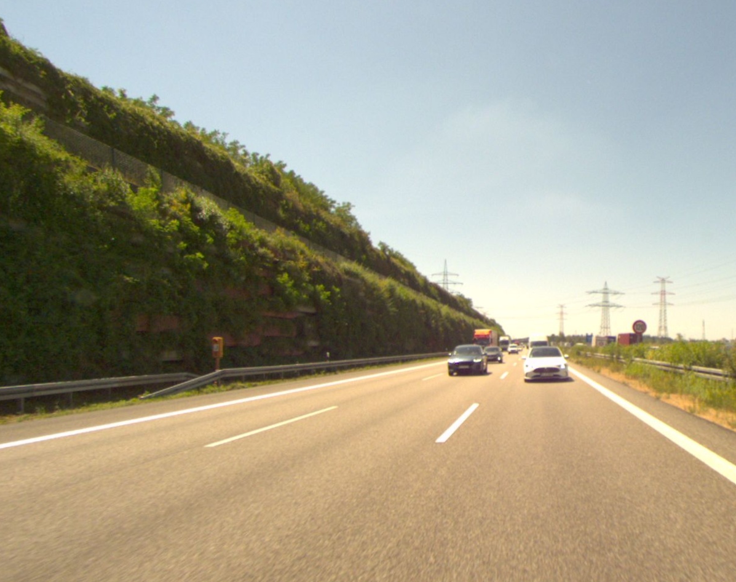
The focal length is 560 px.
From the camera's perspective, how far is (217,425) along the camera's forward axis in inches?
548

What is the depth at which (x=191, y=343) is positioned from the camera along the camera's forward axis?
28.6m

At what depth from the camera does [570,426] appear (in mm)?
10239

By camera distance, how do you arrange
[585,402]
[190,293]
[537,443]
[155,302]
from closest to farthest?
[537,443]
[585,402]
[155,302]
[190,293]

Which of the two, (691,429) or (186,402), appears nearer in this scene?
(691,429)

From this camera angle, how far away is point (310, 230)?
60797 millimetres

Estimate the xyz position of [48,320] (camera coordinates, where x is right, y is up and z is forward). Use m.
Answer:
(-9.61, -1.14, 21.80)

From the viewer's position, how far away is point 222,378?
2475 cm

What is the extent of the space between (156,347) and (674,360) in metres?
20.7

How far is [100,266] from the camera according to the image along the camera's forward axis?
25.0 meters

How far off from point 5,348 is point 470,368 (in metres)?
17.7

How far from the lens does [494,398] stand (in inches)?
653

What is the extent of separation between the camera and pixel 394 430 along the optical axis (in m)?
11.3

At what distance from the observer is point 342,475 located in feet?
25.1

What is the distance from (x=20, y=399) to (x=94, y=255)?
8.52 metres

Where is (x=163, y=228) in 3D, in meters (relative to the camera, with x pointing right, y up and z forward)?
(-8.35, 2.59, 29.19)

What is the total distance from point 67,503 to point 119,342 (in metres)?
18.4

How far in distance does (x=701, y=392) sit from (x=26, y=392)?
17334 mm

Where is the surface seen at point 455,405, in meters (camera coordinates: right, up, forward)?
(2.51, -3.17, 15.43)

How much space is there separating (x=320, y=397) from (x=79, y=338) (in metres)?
8.50

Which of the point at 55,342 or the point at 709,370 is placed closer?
the point at 709,370

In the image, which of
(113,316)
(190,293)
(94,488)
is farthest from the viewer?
(190,293)

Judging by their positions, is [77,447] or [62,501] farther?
[77,447]
